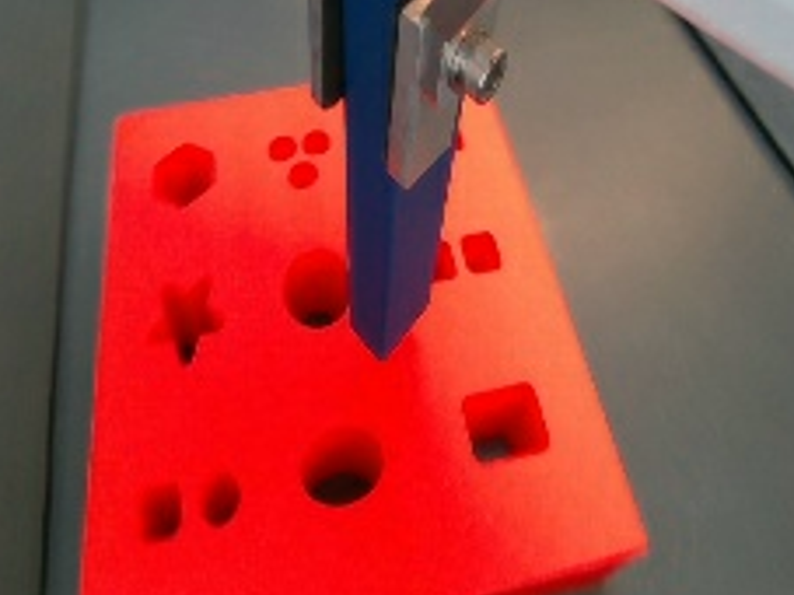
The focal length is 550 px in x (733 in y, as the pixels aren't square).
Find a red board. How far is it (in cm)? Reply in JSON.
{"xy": [264, 488], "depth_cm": 23.3}
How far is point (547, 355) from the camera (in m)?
0.262
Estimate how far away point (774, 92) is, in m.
0.396
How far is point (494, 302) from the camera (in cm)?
27.6
